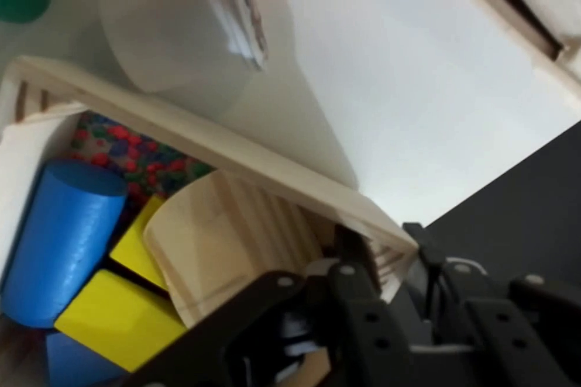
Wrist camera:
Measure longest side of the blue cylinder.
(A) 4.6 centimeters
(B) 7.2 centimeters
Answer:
B
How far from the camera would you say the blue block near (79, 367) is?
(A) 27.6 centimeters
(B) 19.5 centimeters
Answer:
B
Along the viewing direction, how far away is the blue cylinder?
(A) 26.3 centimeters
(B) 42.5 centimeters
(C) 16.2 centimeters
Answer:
C
